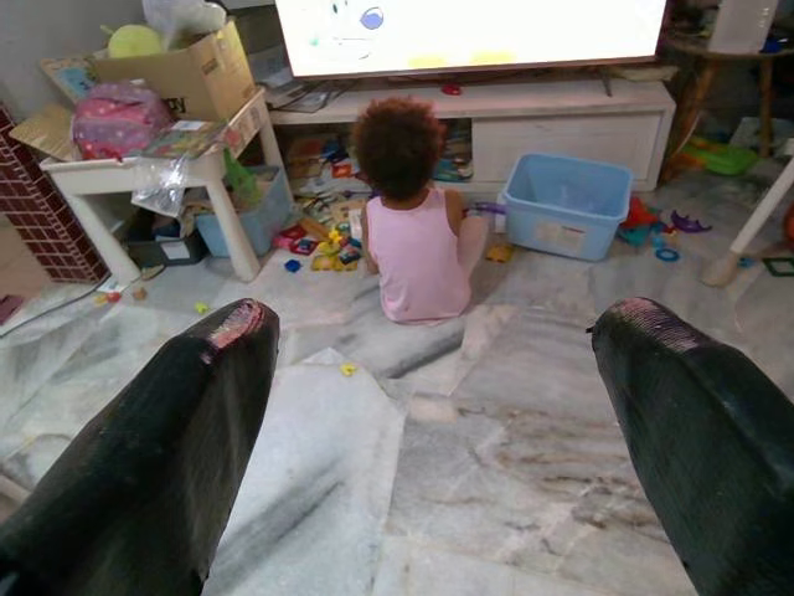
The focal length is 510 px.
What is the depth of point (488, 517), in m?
0.872
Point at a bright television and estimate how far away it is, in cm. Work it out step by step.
Pixel: (338, 37)
Edges: (285, 38), (656, 38)
Size in the image = 656 - 285 = 371 px
Real size ≈ 109.8 cm
Depth = focal length · real size / size in the image = 510 · 109.8 / 371 = 150.9 cm
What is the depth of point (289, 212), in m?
1.663
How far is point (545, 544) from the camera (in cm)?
83.1
